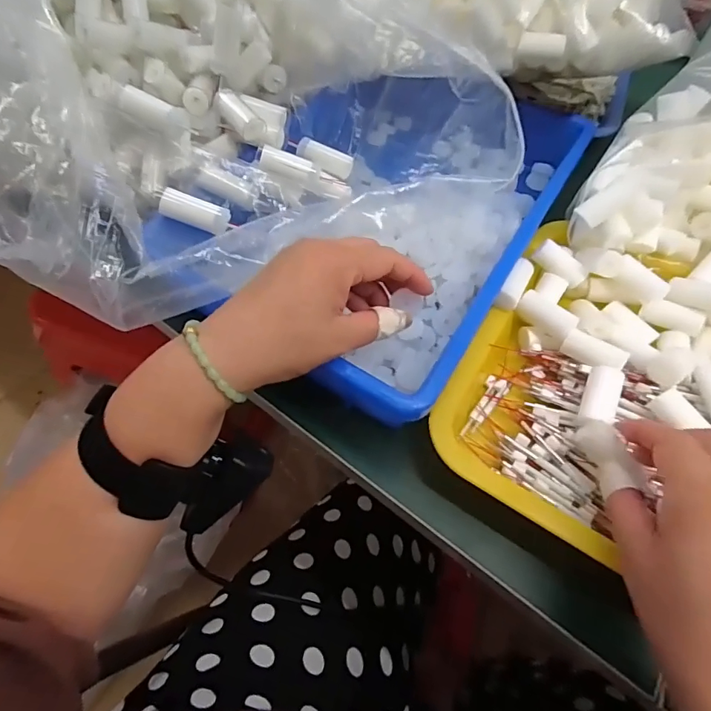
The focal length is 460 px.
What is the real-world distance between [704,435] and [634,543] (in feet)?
0.23

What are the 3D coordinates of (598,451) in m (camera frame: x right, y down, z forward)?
(0.144, 0.056, 0.291)

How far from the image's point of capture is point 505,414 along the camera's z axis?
1.098 ft

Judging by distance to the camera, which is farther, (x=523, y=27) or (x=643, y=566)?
(x=523, y=27)

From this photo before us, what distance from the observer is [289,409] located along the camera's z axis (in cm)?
31.8

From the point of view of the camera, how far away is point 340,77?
1.273ft

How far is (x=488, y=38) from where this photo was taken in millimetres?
398

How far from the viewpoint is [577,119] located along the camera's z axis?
0.44 metres

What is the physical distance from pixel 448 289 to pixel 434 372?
0.302 ft

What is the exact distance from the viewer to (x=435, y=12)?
0.38 meters

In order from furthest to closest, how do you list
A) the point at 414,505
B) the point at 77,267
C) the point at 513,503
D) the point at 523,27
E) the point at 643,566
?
1. the point at 523,27
2. the point at 414,505
3. the point at 513,503
4. the point at 77,267
5. the point at 643,566

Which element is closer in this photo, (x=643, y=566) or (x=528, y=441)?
(x=643, y=566)

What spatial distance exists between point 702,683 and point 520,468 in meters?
0.12

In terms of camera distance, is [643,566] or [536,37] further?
[536,37]

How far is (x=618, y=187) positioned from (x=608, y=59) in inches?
6.46

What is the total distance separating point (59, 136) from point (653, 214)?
0.43 m

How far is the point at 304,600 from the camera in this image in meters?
0.45

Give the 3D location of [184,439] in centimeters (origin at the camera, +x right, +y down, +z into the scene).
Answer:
(-9.4, 4.5, 25.0)

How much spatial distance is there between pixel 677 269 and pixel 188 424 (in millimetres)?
390

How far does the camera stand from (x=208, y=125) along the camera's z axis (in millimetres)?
363

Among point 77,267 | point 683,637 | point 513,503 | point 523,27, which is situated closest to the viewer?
point 683,637

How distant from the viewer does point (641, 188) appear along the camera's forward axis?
0.35 metres

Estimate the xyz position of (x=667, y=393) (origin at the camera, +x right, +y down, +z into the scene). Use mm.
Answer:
(200, 23, 315)
